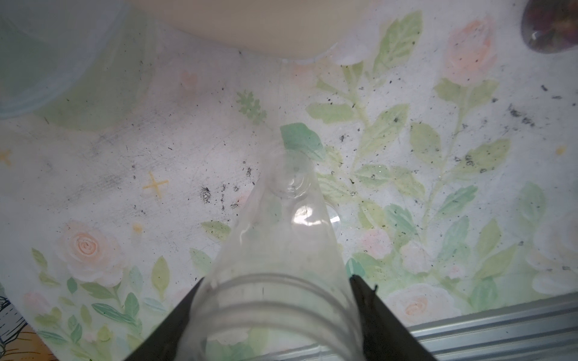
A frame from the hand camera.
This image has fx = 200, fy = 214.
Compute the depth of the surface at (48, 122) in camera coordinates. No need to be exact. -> approximately 22 cm
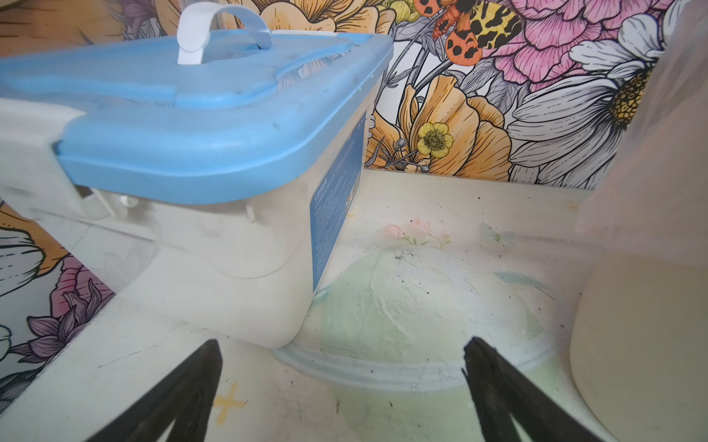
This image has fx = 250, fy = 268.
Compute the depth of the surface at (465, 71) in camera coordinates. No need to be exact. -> approximately 36 cm
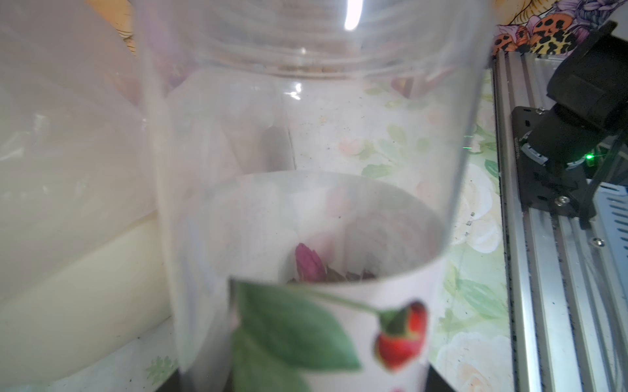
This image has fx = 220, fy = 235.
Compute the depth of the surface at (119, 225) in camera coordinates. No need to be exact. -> approximately 14 cm
